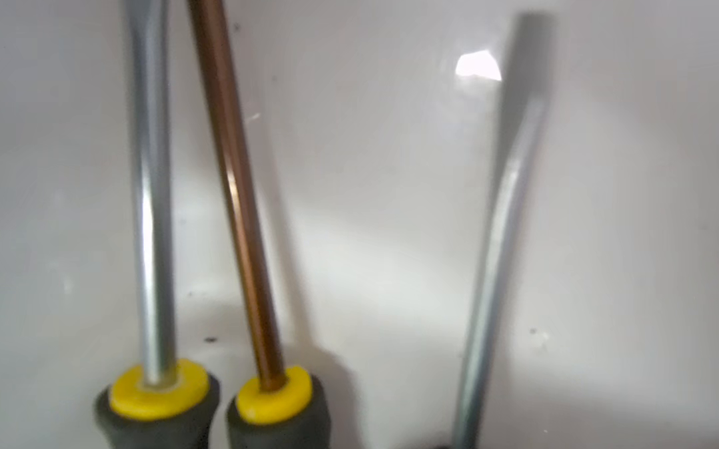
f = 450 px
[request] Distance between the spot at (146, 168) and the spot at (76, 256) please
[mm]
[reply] 18 millimeters
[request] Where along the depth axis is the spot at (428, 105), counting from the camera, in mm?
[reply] 70 millimeters
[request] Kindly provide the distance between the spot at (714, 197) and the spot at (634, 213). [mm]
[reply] 11 millimeters
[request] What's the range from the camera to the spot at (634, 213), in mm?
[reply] 63 millimeters
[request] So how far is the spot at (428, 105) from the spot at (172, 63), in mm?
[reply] 40 millimeters
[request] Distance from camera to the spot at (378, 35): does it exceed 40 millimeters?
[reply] yep
